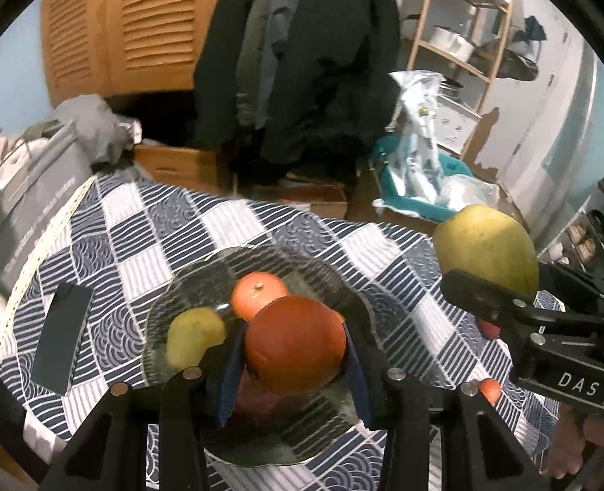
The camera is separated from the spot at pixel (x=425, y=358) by 0.28 meters.
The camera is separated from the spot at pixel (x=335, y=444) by 0.20 meters.
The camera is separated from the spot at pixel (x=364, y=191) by 0.66 meters.
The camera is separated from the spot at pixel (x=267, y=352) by 0.09 meters.
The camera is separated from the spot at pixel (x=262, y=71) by 0.43 meters.
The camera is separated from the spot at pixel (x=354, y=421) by 0.22 meters.
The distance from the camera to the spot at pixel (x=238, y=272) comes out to 0.32 meters.
